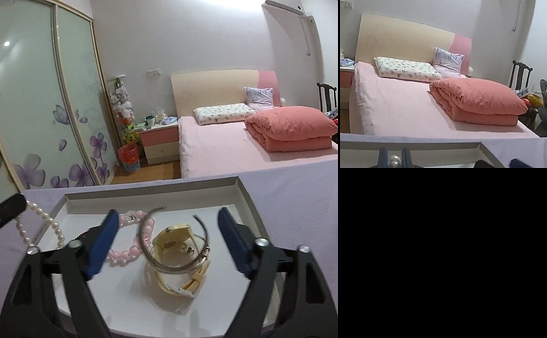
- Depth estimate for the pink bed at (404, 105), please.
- 1.25 m
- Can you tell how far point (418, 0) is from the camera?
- 2.07 m
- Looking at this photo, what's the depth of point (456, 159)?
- 0.33 m
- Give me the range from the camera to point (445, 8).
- 2.26 m
